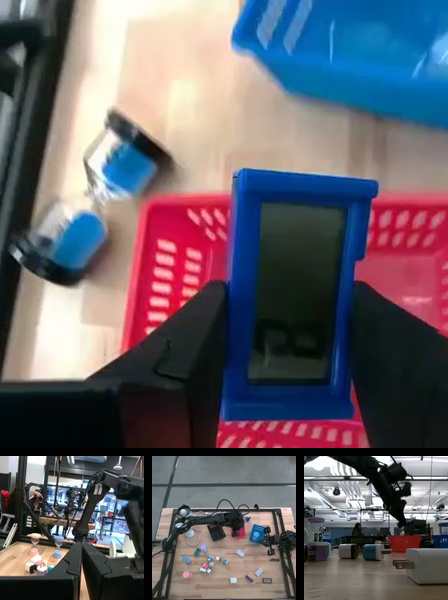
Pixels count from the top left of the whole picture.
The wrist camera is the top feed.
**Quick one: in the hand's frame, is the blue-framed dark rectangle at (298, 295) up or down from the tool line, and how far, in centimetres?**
up by 0.3 cm

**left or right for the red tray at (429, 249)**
right

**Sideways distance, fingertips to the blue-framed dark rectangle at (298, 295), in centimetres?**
right by 0.3 cm

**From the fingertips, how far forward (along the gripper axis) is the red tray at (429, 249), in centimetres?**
14.3 cm

